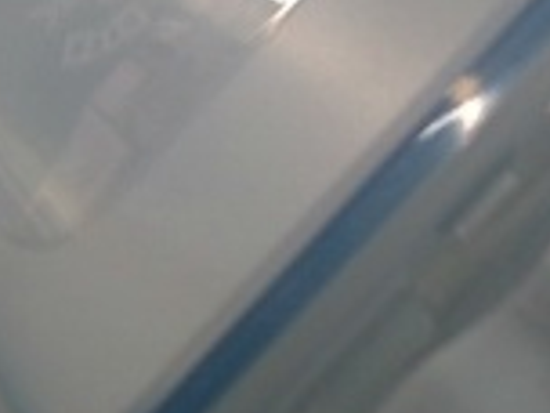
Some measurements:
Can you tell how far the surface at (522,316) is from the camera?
139 mm
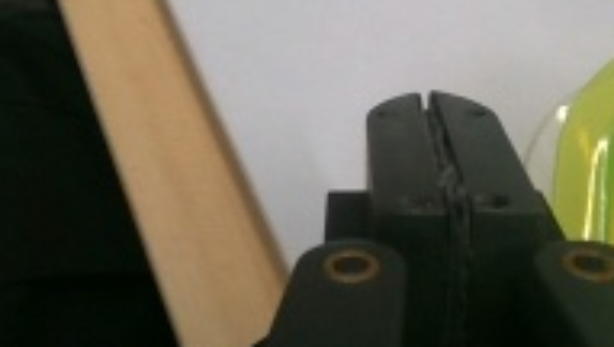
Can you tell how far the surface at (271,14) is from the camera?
191 mm
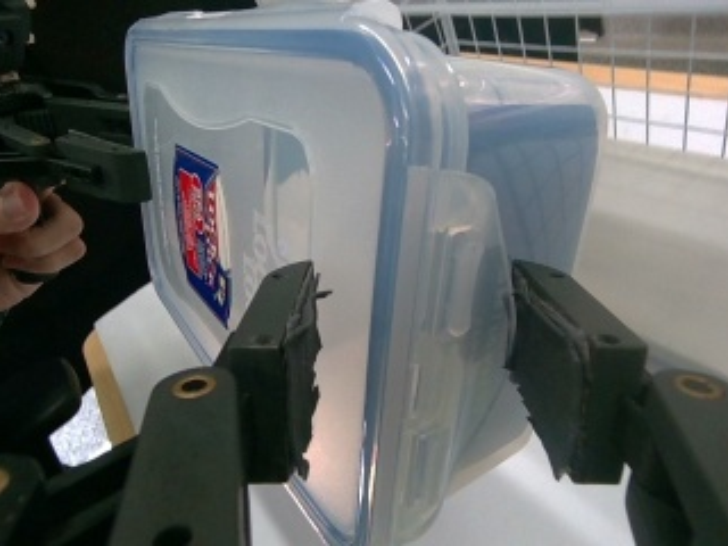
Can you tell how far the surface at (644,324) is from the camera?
265 mm
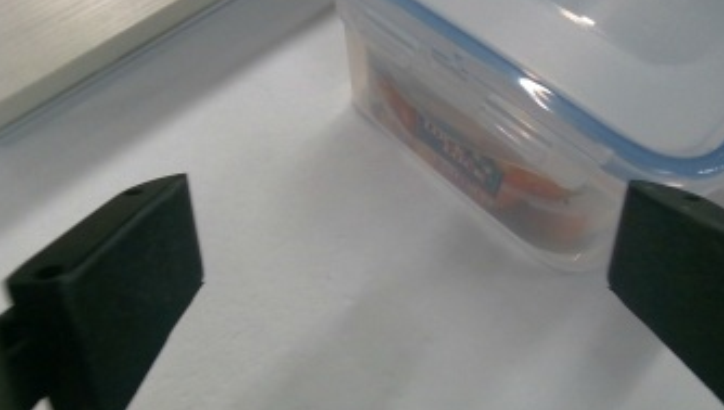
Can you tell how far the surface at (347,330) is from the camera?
145 mm
